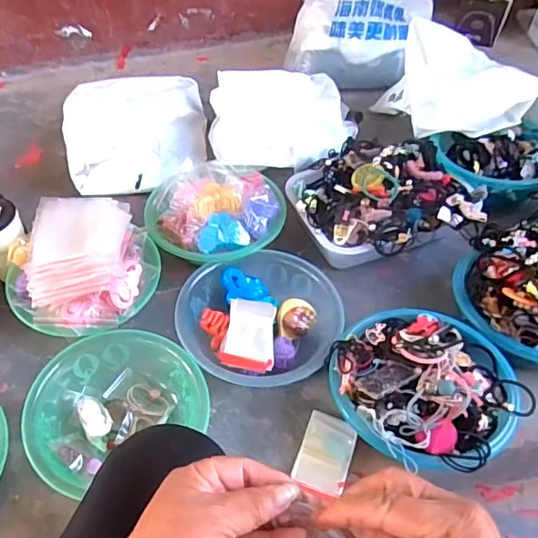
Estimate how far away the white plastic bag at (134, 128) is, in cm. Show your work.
Endpoints: (61, 133), (206, 133)
True size: about 30.5 cm
Apparent size = 206 - 61 = 145 px
Focal length: about 510 px
Depth = focal length * true size / apparent size = 510 * 30.5 / 145 = 107.3 cm
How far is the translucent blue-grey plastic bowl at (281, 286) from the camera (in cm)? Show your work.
Endpoints: (173, 318), (345, 318)
True size: about 26.0 cm
Apparent size = 345 - 173 = 172 px
Depth = focal length * true size / apparent size = 510 * 26.0 / 172 = 77.1 cm
